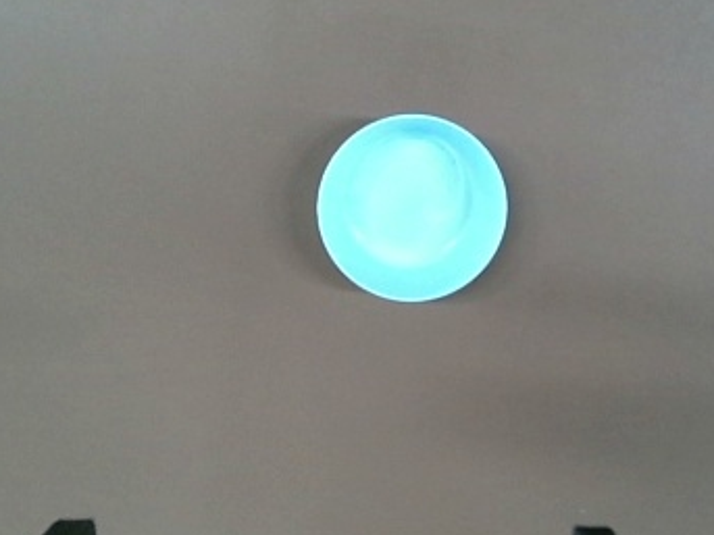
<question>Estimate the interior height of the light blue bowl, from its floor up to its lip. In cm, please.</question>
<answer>3.5</answer>
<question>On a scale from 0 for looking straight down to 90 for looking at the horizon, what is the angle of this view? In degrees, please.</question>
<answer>13</answer>
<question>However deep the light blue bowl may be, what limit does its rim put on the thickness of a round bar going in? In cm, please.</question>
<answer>10.9</answer>
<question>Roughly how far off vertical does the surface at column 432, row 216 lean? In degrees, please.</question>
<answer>88</answer>
